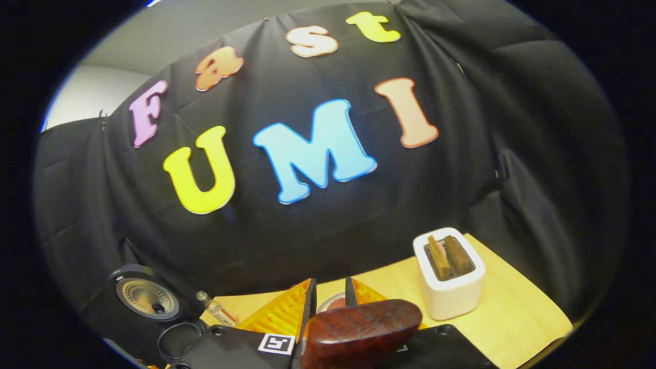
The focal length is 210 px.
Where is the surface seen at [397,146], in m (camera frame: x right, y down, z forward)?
(0.255, -0.161, 0.703)

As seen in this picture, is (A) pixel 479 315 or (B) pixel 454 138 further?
(B) pixel 454 138

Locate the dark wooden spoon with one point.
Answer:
(358,339)

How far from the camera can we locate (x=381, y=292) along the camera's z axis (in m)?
0.506

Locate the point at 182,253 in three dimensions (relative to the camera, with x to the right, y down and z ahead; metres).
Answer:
(-0.642, 0.328, 0.667)

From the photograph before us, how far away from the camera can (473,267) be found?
11.00 inches

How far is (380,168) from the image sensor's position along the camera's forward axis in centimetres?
70.2

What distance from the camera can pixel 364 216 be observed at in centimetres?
70.8

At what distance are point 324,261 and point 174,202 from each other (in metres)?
0.676

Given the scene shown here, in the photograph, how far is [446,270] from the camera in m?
0.302

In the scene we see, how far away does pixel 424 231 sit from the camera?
72.9cm

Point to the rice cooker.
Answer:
(147,299)

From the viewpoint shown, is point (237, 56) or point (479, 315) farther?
point (237, 56)

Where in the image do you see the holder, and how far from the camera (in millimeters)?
(449,273), 294 millimeters

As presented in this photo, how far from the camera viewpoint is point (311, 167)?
0.690 metres

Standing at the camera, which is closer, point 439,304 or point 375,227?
point 439,304

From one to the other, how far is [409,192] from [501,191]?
45.3cm

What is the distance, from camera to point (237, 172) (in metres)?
0.675

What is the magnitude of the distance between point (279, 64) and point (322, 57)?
17.3 centimetres

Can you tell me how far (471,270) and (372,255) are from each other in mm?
470
